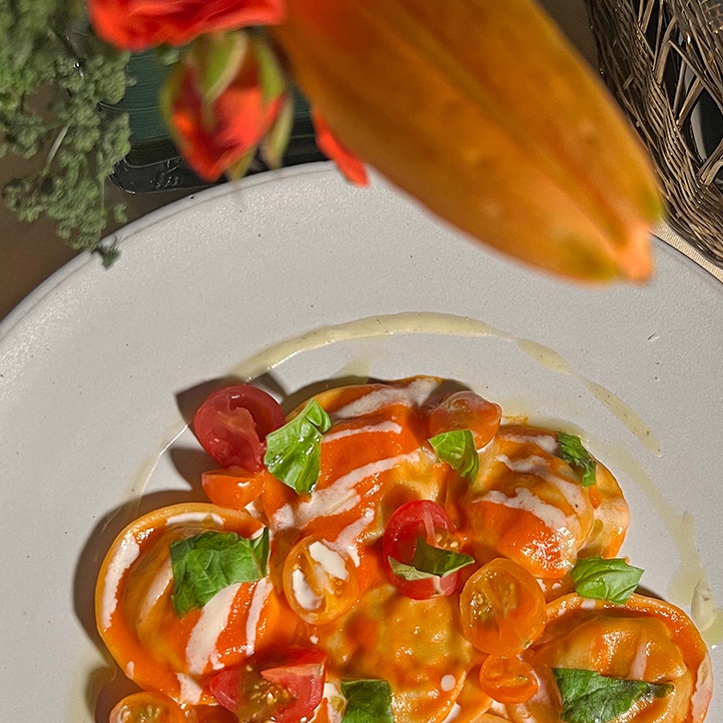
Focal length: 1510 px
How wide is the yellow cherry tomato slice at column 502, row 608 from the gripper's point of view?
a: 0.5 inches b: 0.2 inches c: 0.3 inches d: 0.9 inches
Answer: d
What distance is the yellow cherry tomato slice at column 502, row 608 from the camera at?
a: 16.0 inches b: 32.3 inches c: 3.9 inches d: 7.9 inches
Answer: a
